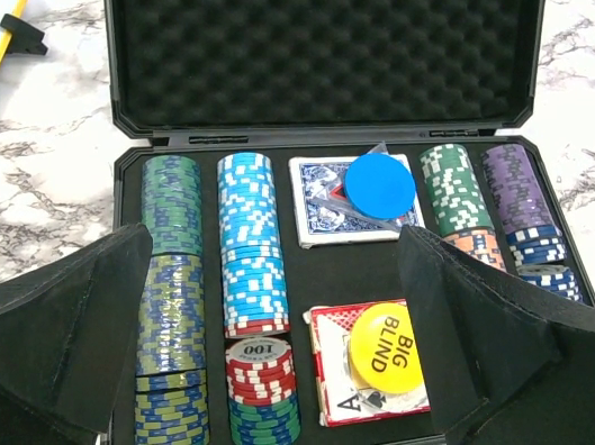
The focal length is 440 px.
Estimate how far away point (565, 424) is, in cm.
6.3
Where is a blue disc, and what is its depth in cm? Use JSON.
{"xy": [380, 185], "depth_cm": 30.2}
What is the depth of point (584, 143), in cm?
44.3
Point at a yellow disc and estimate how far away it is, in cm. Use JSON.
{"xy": [382, 346], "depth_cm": 25.4}
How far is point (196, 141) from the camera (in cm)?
32.2
